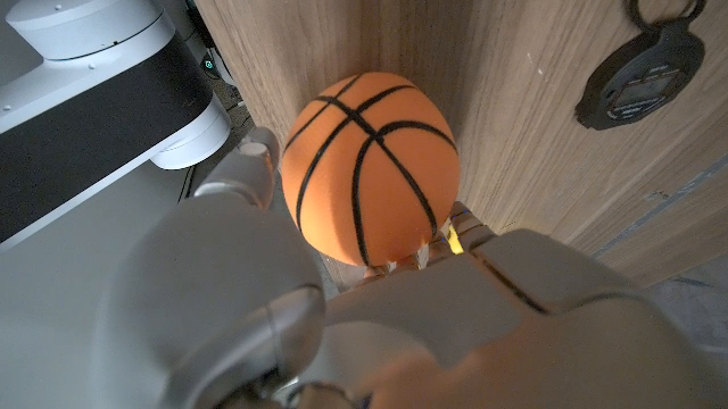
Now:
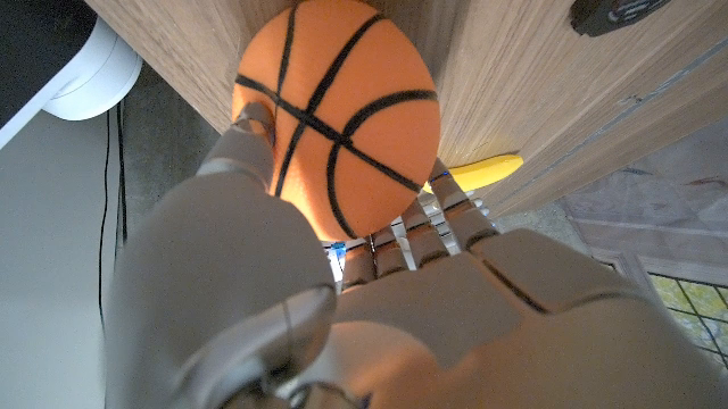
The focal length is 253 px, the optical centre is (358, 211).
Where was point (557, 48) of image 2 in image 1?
[570, 139]
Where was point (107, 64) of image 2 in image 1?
[208, 130]
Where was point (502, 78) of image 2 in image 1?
[523, 160]
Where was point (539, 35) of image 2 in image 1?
[552, 127]
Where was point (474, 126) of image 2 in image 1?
[501, 202]
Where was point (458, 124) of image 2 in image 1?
[485, 198]
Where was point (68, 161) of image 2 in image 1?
[140, 208]
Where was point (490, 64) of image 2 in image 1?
[511, 146]
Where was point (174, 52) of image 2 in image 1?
[274, 113]
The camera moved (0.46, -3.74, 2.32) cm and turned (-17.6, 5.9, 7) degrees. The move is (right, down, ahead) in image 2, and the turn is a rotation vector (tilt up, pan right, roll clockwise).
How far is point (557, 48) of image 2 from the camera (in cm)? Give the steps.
In image 1: (570, 139)
Lens distortion: small, but non-square pixels can throw off triangulation
Depth by eye: about 20.0 cm
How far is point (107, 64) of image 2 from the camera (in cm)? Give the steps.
In image 1: (208, 130)
Lens distortion: small, but non-square pixels can throw off triangulation
Depth by eye: about 33.1 cm
